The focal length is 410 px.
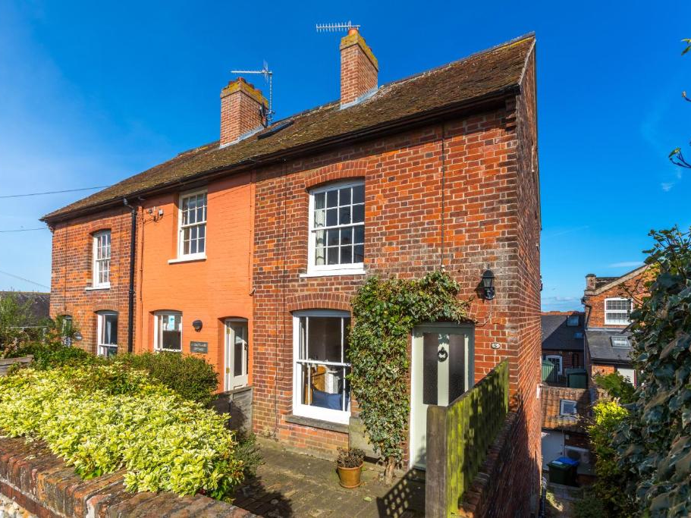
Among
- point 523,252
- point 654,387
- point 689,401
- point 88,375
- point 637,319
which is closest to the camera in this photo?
point 689,401

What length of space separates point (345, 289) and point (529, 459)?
16.8ft

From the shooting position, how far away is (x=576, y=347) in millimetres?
32981

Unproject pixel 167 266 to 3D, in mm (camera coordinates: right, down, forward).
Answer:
(-4873, 204, 11020)

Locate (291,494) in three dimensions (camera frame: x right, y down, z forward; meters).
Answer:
(-0.85, 3.71, 6.37)

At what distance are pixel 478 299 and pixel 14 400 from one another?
6.02 metres

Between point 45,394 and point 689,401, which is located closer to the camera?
point 689,401

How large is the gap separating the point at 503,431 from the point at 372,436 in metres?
2.63

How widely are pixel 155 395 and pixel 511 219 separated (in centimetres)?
543

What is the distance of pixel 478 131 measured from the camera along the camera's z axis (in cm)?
667

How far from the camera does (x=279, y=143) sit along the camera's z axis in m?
9.51

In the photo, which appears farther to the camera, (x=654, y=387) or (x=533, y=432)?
(x=533, y=432)

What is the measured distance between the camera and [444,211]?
685 centimetres

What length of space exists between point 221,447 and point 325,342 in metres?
5.37

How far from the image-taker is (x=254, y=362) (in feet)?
28.9

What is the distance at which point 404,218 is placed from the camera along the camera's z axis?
7.27m

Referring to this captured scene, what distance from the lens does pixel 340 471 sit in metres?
6.66

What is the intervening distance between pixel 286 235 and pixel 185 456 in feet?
20.6

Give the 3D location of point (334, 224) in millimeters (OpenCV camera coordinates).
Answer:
(-223, -713, 8435)

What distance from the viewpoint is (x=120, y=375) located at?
545 cm

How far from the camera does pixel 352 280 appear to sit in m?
7.70

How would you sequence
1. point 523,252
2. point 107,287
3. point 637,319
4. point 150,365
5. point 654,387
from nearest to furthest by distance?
1. point 654,387
2. point 637,319
3. point 523,252
4. point 150,365
5. point 107,287

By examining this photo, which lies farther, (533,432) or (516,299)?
(533,432)
